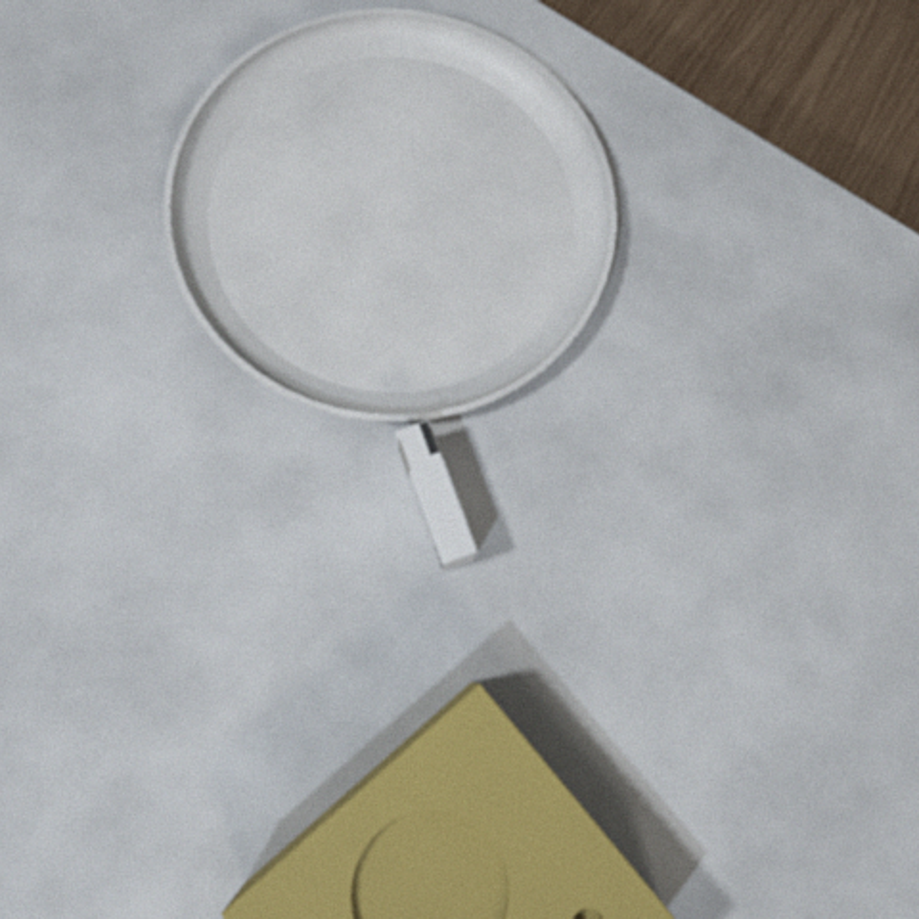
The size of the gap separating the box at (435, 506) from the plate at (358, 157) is 0.4 cm.
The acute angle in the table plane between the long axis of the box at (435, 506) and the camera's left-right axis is 70°.
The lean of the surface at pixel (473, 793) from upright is 90°.
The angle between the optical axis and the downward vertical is 13°.
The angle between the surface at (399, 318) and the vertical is 90°.
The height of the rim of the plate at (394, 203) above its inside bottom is 1.2 cm.
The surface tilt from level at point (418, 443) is 0°.
